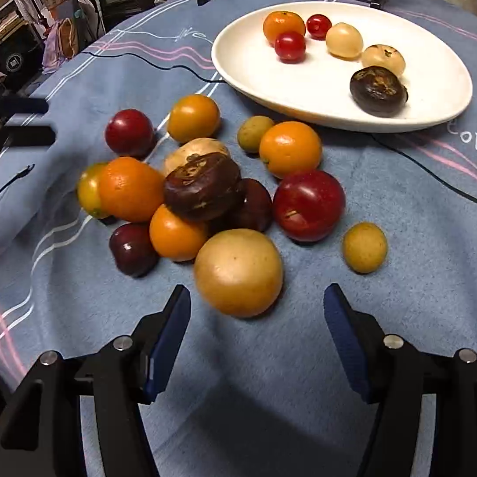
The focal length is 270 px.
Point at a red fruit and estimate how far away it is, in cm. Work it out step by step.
Pixel: (309, 200)
Opposite edges: (272, 205), (344, 205)
Apparent span = 344 - 272 = 72 px
Actual span ≈ 3.8 cm
Distance from the camera = focal length · actual span / apparent span = 270 · 3.8 / 72 = 14.2 cm
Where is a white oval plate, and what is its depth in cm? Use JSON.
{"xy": [312, 89], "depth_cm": 21.1}
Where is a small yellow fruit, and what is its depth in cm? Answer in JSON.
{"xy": [363, 242], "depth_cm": 13.1}
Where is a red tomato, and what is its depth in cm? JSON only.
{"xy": [290, 46], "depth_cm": 21.6}
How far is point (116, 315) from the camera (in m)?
0.14
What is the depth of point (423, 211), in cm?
14.9
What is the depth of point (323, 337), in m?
0.13
